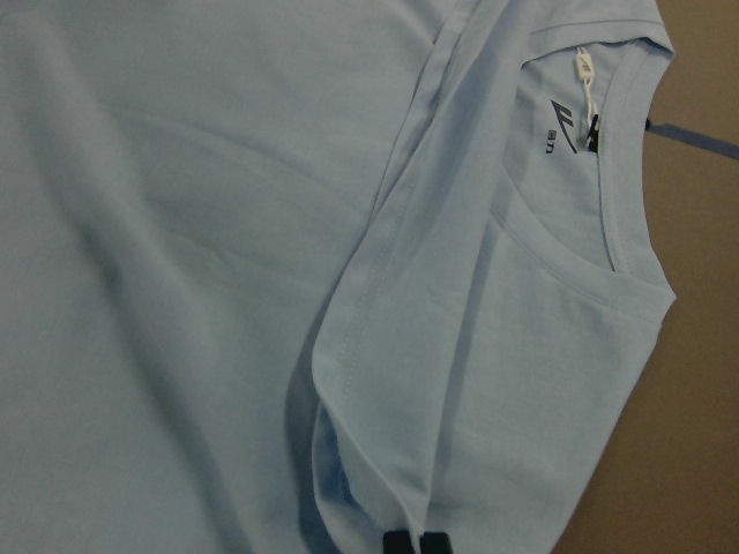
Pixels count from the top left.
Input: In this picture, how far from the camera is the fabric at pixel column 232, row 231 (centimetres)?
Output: Its depth is about 24.0 centimetres.
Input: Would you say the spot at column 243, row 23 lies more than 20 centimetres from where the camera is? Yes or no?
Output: Yes.
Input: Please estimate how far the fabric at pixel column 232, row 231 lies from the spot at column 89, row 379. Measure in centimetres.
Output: Somewhere around 8.3 centimetres.
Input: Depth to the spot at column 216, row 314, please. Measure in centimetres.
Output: Around 22.3 centimetres.
